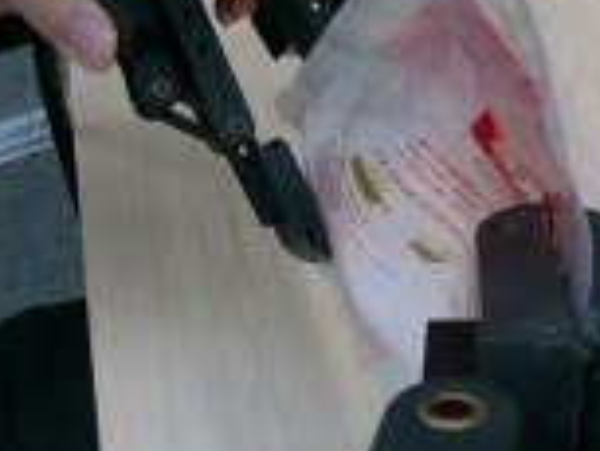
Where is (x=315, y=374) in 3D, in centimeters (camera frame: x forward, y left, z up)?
(34.1, -0.7, -5.9)

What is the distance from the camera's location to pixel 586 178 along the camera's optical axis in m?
0.36

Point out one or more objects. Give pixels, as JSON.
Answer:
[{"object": "pouch", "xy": [433, 147]}]

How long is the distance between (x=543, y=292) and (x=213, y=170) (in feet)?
1.14

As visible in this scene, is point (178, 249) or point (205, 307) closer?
point (205, 307)

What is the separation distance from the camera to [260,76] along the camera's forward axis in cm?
45.6

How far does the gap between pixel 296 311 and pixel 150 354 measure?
6.2 cm

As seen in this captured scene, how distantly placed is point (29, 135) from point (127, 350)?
1.14 metres

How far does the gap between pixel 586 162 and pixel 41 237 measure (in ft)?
3.55

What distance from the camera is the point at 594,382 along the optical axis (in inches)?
3.03

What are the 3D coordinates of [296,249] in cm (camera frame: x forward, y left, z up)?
(25.6, 0.0, -0.7)

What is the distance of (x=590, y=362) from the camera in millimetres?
78

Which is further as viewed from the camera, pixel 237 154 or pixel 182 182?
pixel 182 182

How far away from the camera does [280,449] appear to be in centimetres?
32.7

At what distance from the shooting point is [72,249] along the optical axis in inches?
50.84

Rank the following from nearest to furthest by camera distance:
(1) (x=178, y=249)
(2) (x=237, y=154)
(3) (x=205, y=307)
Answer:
1. (2) (x=237, y=154)
2. (3) (x=205, y=307)
3. (1) (x=178, y=249)

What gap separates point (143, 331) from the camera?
38.0cm

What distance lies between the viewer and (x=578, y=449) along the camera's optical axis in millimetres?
79
